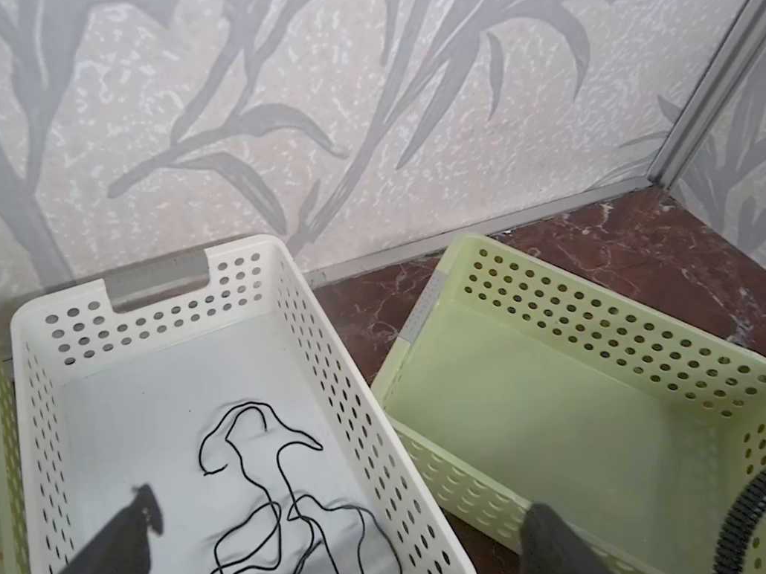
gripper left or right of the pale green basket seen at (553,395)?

Left

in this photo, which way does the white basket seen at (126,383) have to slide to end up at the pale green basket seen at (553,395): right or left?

Right

